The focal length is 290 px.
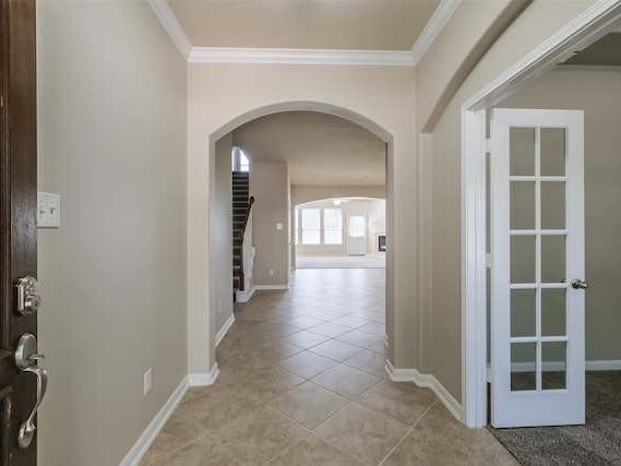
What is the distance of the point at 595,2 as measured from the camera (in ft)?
3.44

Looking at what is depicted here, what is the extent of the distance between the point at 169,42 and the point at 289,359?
2813 mm

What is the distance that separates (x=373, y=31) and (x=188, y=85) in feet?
4.87

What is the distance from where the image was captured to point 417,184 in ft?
7.79

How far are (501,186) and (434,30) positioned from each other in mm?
1180

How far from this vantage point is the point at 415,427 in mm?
1841

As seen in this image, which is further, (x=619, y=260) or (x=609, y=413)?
(x=619, y=260)

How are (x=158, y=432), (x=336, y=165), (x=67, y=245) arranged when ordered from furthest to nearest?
(x=336, y=165) > (x=158, y=432) > (x=67, y=245)

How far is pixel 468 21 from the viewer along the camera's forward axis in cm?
166

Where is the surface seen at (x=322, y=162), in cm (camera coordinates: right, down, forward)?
(27, -159, 643)

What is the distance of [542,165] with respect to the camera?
1.87m

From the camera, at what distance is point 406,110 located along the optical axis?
2.39 m

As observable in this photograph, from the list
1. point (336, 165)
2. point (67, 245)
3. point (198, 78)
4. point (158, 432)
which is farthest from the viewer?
point (336, 165)

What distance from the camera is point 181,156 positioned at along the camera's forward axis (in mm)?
2186

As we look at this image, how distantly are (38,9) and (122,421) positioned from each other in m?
1.77

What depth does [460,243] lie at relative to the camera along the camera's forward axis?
6.25 feet

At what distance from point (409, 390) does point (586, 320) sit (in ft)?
5.61

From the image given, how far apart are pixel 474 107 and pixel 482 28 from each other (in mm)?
414

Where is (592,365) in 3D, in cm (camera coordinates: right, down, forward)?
(245, 115, 253)

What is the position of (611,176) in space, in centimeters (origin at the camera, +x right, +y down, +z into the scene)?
(259, -49, 251)

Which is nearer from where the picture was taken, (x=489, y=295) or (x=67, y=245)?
(x=67, y=245)

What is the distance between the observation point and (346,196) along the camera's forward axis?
969cm

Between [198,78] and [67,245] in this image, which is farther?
[198,78]
